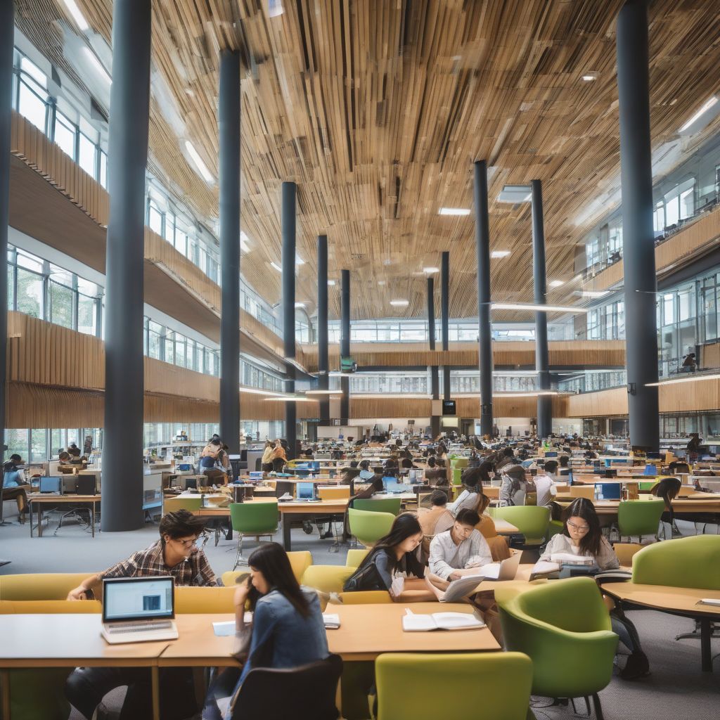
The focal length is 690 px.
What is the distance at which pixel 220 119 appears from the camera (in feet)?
48.9

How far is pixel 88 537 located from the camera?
397 inches

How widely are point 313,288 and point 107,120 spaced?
813 inches

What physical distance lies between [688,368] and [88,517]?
16525 mm

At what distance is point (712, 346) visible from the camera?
19719mm

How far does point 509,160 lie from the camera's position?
20453 millimetres

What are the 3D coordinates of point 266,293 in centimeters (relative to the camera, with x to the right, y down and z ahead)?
(-496, -353, 3653)

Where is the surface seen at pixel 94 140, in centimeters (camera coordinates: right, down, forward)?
(-643, -532, 1664)

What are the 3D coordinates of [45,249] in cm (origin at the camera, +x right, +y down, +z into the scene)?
(-647, -226, 1412)

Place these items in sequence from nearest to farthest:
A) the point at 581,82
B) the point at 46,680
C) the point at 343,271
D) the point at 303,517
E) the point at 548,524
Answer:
the point at 46,680 → the point at 548,524 → the point at 303,517 → the point at 581,82 → the point at 343,271

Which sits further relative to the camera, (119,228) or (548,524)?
(119,228)

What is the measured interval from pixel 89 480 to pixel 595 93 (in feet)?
46.0

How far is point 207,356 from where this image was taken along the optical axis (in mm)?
29672

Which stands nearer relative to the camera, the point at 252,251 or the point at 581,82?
the point at 581,82

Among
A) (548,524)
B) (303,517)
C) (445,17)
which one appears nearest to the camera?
(548,524)

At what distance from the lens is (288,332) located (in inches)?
844

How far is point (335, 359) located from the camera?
37344mm

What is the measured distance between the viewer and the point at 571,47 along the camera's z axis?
14359mm

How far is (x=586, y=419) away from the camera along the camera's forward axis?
38656 millimetres

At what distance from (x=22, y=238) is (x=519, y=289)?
28.9 m

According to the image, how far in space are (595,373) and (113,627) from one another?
36.4m

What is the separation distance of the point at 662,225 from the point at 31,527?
73.5 ft
